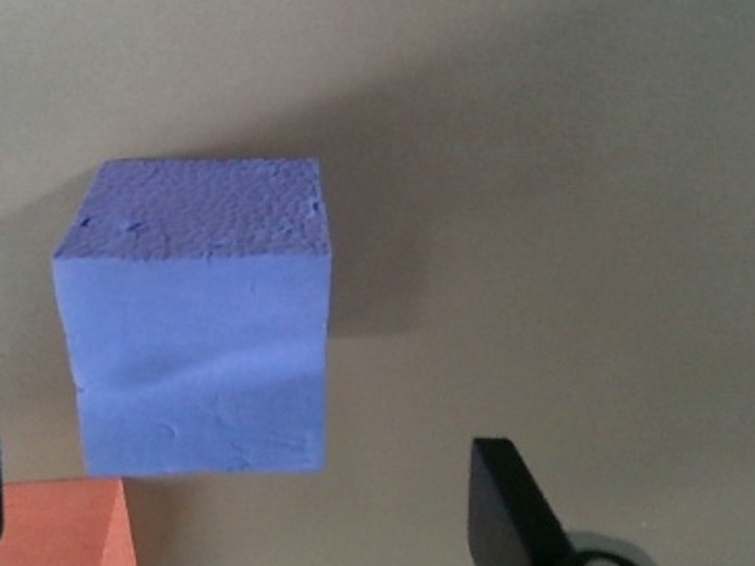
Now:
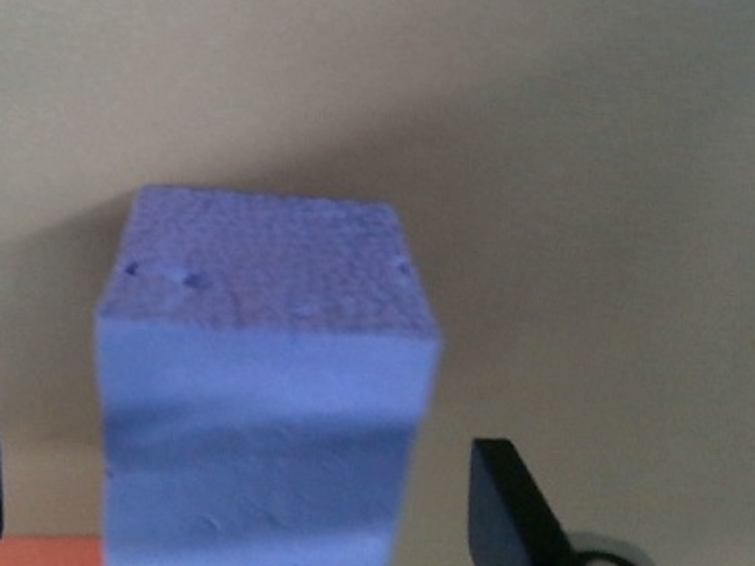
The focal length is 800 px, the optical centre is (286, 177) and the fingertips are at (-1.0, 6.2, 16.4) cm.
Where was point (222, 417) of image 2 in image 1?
[164, 334]
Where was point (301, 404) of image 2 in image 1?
[226, 318]
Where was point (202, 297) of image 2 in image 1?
[140, 238]
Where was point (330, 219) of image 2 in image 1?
[260, 174]
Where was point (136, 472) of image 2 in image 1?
[101, 387]
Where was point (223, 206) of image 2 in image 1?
[169, 171]
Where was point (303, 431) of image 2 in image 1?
[230, 340]
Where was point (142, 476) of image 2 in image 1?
[106, 390]
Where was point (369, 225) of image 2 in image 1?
[293, 175]
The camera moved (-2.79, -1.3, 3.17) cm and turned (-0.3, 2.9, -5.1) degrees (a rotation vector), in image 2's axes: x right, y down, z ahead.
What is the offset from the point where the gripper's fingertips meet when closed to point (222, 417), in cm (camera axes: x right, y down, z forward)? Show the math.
In image 1: (164, 334)
Lens distortion: small
Corrected for the turn = (164, 334) rotated by (0.3, -2.9, 5.1) degrees = (109, 318)
Shift in x = 109 − 222 = -113 px
Pixels from centre = 109 − 286 = -177 px
Depth = (focal length × move right − pixels from centre × move ahead) ÷ shift = (800 × (-2.79) − (-177) × 3.17) ÷ (-113) = (-2232 − (-561.09)) ÷ (-113) = -1670.91 ÷ (-113) = 14.8 cm
Right of the camera = (x − centre x) × depth ÷ focal length = (222 − 286) × 14.8 ÷ 800 = -1.2 cm
Down from the camera = (y − centre y) × depth ÷ focal length = (417 − 177) × 14.8 ÷ 800 = 4.4 cm
From the fingertips = (right, down, depth) − fingertips = (-1.2, 4.4, 14.8) − (-1.0, 6.2, 16.4) = (-0.2, -1.8, -1.6) cm
If I closed now, would that point be between the fingertips? no
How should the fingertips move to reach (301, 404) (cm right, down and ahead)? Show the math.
In image 1: (226, 318)
Lens distortion: small
Corrected for the turn = (226, 318) rotated by (0.3, -2.9, 5.1) degrees = (173, 307)
Shift in x = 173 − 301 = -128 px
Pixels from centre = 173 − 286 = -113 px
Depth = (focal length × move right − pixels from centre × move ahead) ÷ shift = (800 × (-2.79) − (-113) × 3.17) ÷ (-128) = (-2232 − (-358.21)) ÷ (-128) = -1873.79 ÷ (-128) = 14.6 cm
Right of the camera = (x − centre x) × depth ÷ focal length = (301 − 286) × 14.6 ÷ 800 = 0.3 cm
Down from the camera = (y − centre y) × depth ÷ focal length = (404 − 177) × 14.6 ÷ 800 = 4.1 cm
From the fingertips = (right, down, depth) − fingertips = (0.3, 4.1, 14.6) − (-1.0, 6.2, 16.4) = (1.3, -2.1, -1.8) cm
If I closed now, would that point be between the fingertips? no
